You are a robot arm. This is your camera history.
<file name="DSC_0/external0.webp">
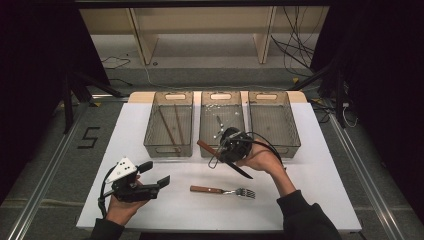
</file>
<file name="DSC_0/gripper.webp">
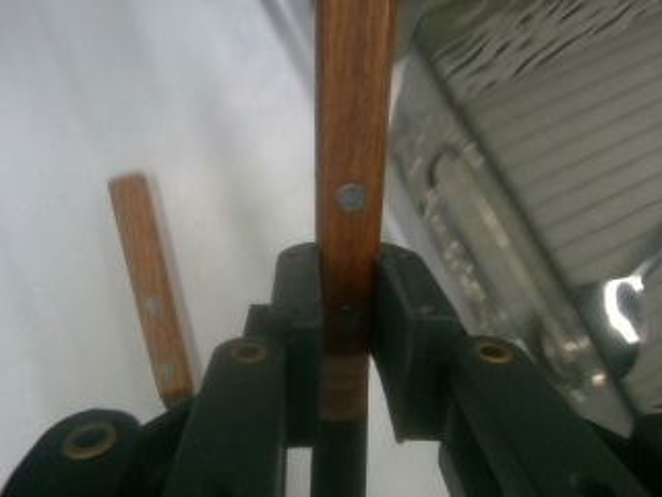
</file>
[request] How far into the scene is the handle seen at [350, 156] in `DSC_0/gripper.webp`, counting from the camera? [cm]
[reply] 7.7
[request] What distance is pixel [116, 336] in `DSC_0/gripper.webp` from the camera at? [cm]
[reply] 18.8
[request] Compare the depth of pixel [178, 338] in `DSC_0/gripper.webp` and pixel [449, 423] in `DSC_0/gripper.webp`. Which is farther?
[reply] pixel [178, 338] in `DSC_0/gripper.webp`
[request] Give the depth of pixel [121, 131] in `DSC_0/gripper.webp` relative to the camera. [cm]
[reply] 20.7
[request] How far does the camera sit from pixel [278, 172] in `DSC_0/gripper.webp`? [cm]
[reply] 20.5
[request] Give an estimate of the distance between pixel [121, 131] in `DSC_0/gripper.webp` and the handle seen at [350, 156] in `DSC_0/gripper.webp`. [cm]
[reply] 17.0
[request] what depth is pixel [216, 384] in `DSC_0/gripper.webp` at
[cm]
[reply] 6.0
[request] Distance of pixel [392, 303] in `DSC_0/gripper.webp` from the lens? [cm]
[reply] 7.9
